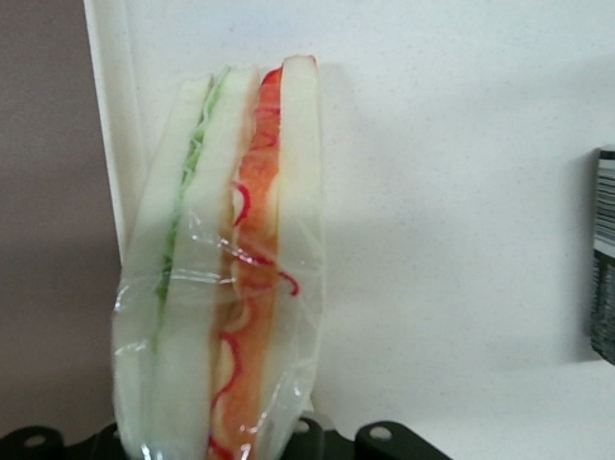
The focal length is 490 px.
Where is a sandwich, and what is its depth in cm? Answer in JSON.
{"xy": [223, 295], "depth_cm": 11.0}
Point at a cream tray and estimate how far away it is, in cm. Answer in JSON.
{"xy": [454, 107], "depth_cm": 17.1}
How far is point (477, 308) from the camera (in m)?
0.18
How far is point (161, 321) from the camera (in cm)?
10.8
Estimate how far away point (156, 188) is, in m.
0.13
